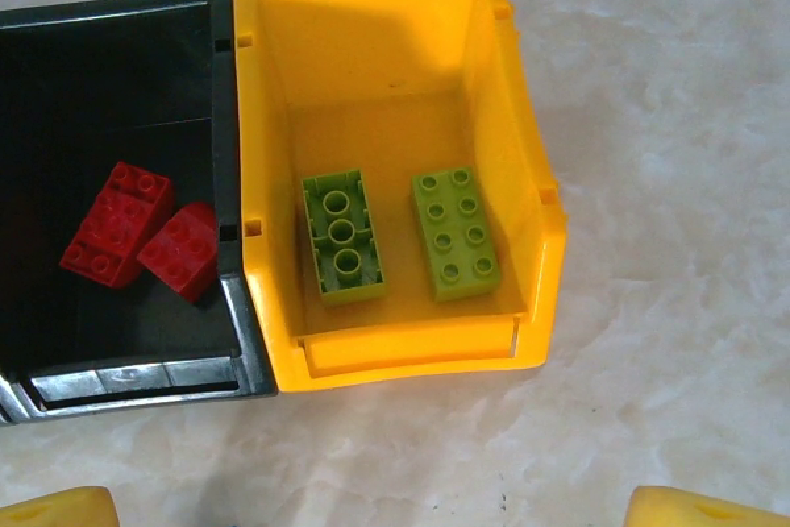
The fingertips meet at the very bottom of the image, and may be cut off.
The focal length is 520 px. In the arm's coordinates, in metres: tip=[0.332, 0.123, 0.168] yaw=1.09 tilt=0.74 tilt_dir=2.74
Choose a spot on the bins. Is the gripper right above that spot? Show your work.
Bins: at (395, 362)
Going straight down, the gripper lands at: (395, 486)
Offset right in the image: about 0.002 m
Offset up in the image: about 0.053 m
Image right, in the arm's axes = (cos(yaw), sin(yaw)) = (cos(1.09), sin(1.09)) = (0.462, 0.887)
Image up, in the arm's axes = (-sin(yaw), cos(yaw)) = (-0.887, 0.462)
Move = offset right * image right + offset up * image up = 0.002 * (0.462, 0.887) + 0.053 * (-0.887, 0.462) = (-0.046, 0.026) m
Target = tip + move = (0.332, 0.123) + (-0.046, 0.026) = (0.286, 0.149) m
Distance to move = sqrt((-0.046)^2 + 0.026^2) = 0.053 m
Lined up (within 0.02 m)? 0.053 >= 0.02, so no
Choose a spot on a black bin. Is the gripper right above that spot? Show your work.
Black bin: at (145, 381)
Going straight down, the gripper lands at: (395, 486)
Offset right in the image: about -0.107 m
Offset up in the image: about 0.046 m
Image right, in the arm's axes = (cos(yaw), sin(yaw)) = (cos(1.09), sin(1.09)) = (0.462, 0.887)
Image up, in the arm's axes = (-sin(yaw), cos(yaw)) = (-0.887, 0.462)
Move = offset right * image right + offset up * image up = -0.107 * (0.462, 0.887) + 0.046 * (-0.887, 0.462) = (-0.090, -0.074) m
Target = tip + move = (0.332, 0.123) + (-0.090, -0.074) = (0.242, 0.049) m
Distance to move = sqrt((-0.090)^2 + (-0.074)^2) = 0.117 m
Lined up (within 0.02 m)? 0.117 >= 0.02, so no
